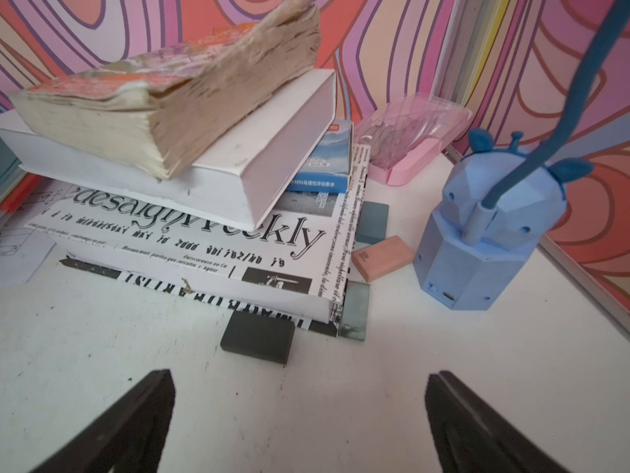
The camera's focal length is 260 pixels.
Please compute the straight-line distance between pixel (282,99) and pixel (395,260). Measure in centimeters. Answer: about 14.7 cm
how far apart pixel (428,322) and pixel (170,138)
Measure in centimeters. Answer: about 19.1 cm
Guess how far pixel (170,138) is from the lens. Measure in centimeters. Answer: about 13.0 cm
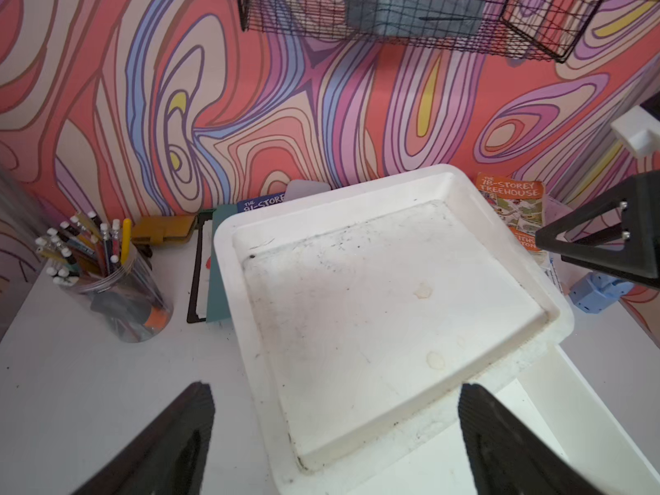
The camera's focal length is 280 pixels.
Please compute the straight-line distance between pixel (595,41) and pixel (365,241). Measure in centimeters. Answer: about 59.9 cm
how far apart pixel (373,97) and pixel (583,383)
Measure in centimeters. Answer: about 47.8 cm
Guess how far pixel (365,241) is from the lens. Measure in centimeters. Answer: about 28.2 cm
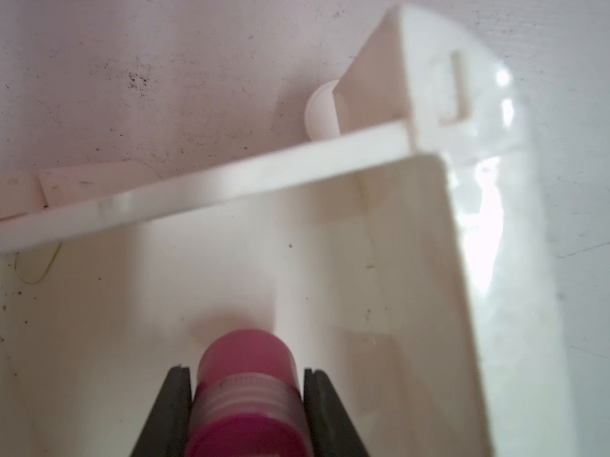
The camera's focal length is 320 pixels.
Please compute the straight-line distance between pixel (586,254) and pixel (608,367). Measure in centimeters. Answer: about 7.0 cm
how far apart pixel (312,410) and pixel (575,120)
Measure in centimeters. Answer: about 19.9 cm
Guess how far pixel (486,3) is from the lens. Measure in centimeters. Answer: about 17.2 cm
